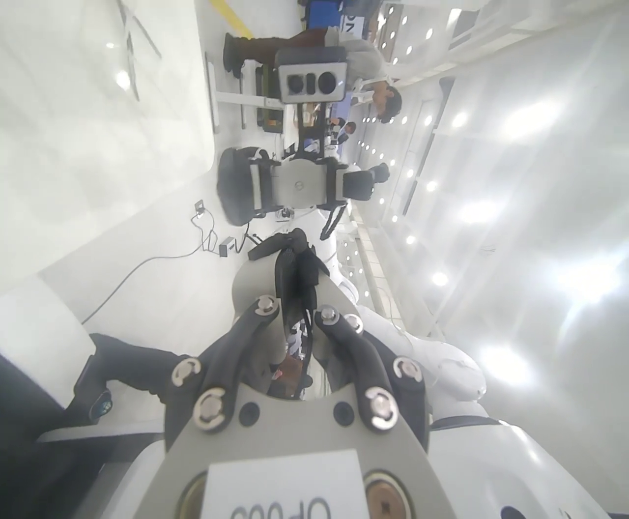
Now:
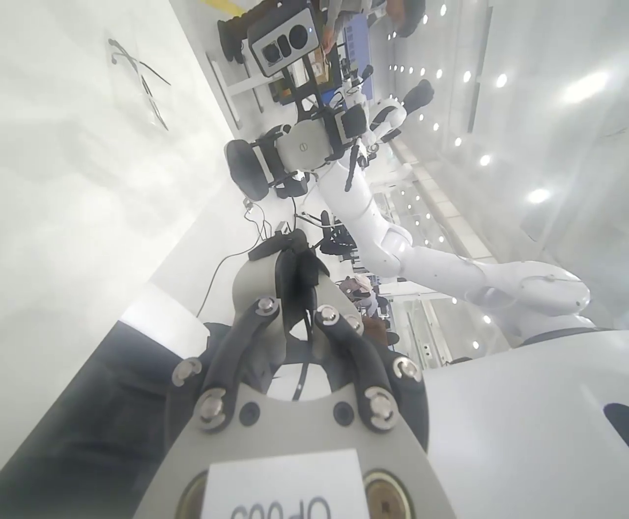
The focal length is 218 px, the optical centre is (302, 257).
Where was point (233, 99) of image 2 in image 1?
[219, 104]
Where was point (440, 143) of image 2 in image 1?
[381, 215]
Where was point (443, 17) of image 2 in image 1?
[403, 125]
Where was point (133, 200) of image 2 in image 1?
[51, 164]
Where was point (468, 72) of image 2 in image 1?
[411, 170]
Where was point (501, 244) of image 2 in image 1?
[409, 310]
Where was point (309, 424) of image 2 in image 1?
moved
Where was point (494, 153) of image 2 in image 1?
[417, 237]
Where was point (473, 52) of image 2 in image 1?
[417, 158]
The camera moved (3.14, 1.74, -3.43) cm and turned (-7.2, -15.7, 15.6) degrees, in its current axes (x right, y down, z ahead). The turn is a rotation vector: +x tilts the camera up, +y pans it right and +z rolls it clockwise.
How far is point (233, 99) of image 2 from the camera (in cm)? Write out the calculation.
In image 1: (219, 104)
Lens distortion: small
With the camera's turn undone = (219, 104) rotated by (7.2, 15.7, -15.6) degrees = (237, 97)
Disparity in x = 237 - 233 = 4 px, too small to triangulate
Depth by eye ≈ 186.4 cm
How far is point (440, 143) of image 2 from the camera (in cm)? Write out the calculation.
In image 1: (381, 215)
Lens distortion: small
With the camera's turn undone = (381, 215) rotated by (7.2, 15.7, -15.6) degrees = (440, 144)
Disparity in y = 144 - 143 = 1 px, too small to triangulate
Depth by eye ≈ 575.1 cm
